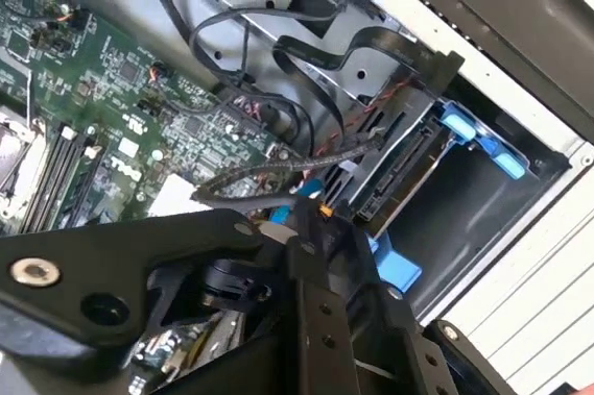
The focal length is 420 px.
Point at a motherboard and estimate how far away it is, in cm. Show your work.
Position in the image: (124, 124)
Opposite edges: (12, 118), (254, 118)
Size in the image = 254 - 12 = 242 px
Actual size ≈ 19.2 cm
Distance = focal length · actual size / size in the image = 420 · 19.2 / 242 = 33.3 cm
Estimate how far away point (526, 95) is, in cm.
17.2
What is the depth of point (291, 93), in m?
0.324
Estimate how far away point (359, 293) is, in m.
0.138
